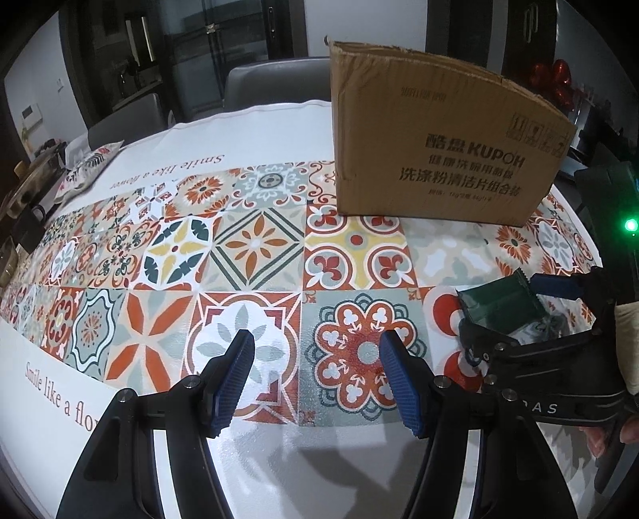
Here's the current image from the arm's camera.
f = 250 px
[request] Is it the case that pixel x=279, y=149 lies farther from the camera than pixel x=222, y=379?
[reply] Yes
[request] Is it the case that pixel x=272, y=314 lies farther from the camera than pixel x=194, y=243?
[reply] No
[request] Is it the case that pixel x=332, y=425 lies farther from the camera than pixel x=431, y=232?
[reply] No
